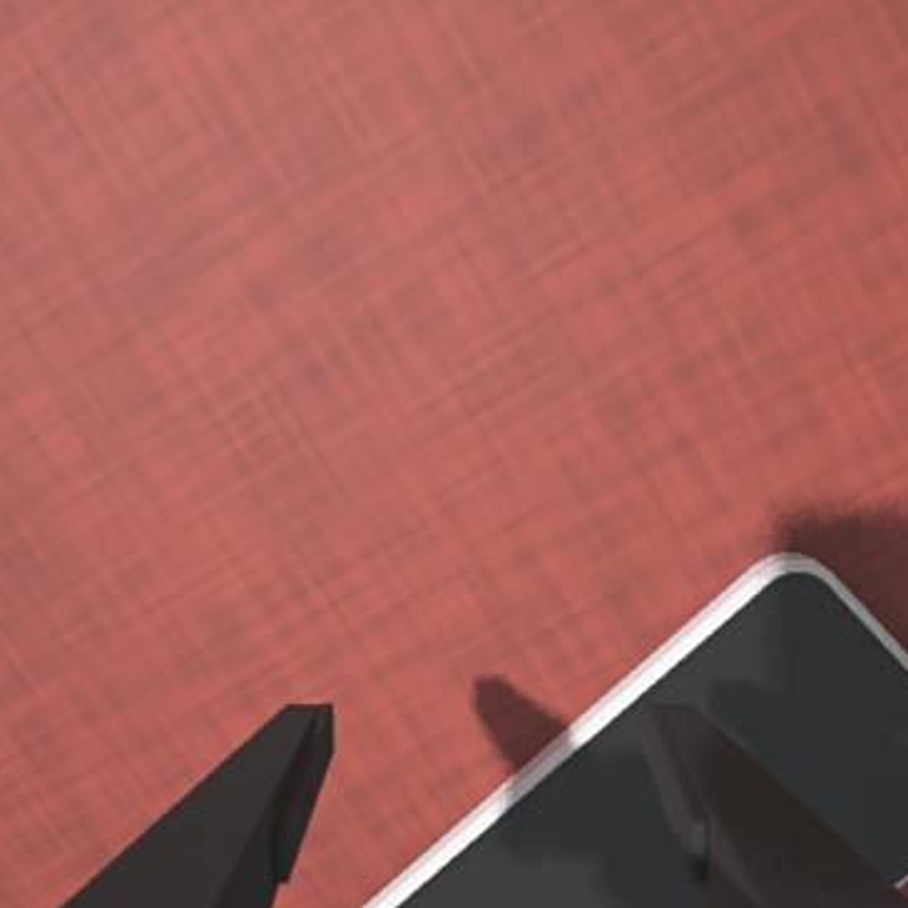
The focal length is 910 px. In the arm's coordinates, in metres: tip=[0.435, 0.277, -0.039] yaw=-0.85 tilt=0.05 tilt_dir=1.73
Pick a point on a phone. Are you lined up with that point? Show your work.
Phone: at (598, 847)
Going straight down, the gripper lands at: (502, 602)
Error right in the picture ≈ 0.020 m
Error up in the picture ≈ -0.048 m
Picture right, in the arm's axes = (cos(yaw), sin(yaw)) = (cos(-0.85), sin(-0.85)) = (0.660, -0.751)
Picture up, in the arm's axes = (-sin(yaw), cos(yaw)) = (0.751, 0.660)
Move = error right × picture right + error up × picture up = 0.020 × (0.660, -0.751) + (-0.048) × (0.751, 0.660) = (-0.023, -0.047) m
Target = tip + move = (0.435, 0.277) + (-0.023, -0.047) = (0.412, 0.230) m
Length of the move = √((-0.023)² + (-0.047)²) = 0.052 m
Lined up (within 0.02 m)? 0.052 ≥ 0.02, so no
